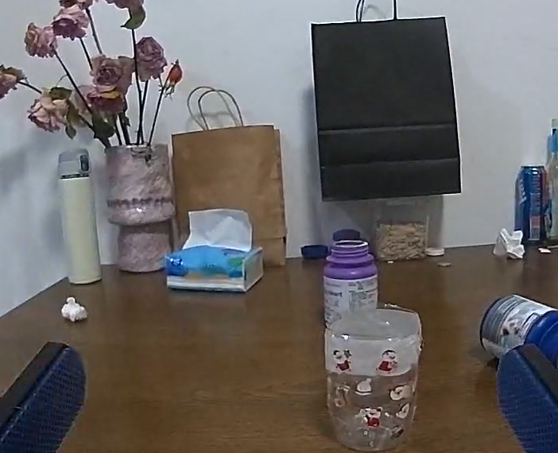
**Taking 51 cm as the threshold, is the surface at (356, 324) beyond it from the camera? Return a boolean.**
false

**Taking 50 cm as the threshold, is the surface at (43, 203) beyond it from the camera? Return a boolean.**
true

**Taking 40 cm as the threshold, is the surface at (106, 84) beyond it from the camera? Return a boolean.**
true

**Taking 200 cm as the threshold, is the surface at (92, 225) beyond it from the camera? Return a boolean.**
false

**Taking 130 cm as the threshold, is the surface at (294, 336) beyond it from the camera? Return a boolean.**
false

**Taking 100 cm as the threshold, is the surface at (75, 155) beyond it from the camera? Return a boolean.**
false

